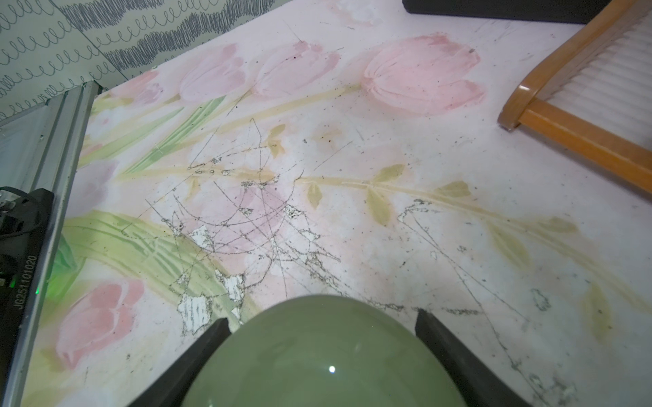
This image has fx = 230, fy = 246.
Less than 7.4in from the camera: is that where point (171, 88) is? nope
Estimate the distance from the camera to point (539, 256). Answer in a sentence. Point (539, 256) sits about 5.1in away.
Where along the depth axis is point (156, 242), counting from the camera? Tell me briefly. About 7.4in from the camera.
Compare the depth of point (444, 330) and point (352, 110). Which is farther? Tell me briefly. Looks like point (352, 110).
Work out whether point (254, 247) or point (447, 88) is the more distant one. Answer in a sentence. Point (447, 88), it's more distant.
